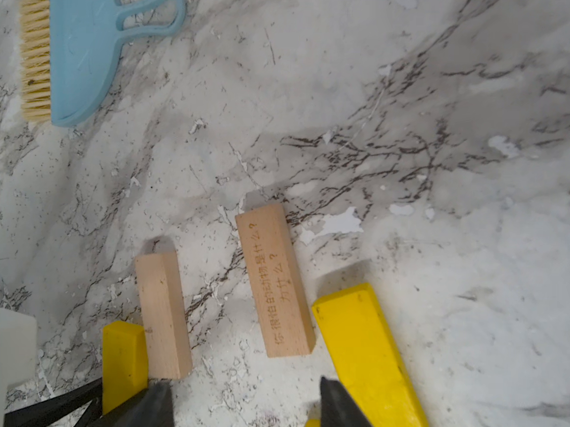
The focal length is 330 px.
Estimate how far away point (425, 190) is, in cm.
15.6
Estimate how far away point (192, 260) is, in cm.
21.7
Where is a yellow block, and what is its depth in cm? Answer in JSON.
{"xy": [125, 341], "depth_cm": 21.7}
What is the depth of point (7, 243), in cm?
30.3
